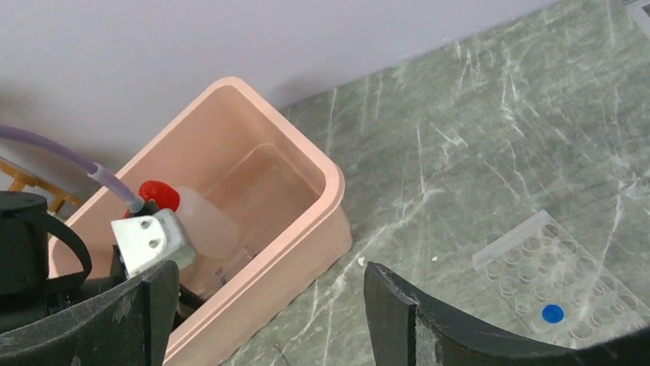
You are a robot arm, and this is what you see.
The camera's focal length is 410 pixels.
Which horizontal way, in image terms, does the pink plastic tub at (230, 150) need to be moved to align with the gripper? Return JSON.

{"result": "right"}

If we moved the bottle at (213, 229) instead of the camera, which way sideways would it need to go to be horizontally centred in the photo? Return JSON.

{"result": "right"}

To reach the pink plastic tub at (230, 150) in this image, which way should the bottle go vertically? Return JSON.

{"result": "up"}

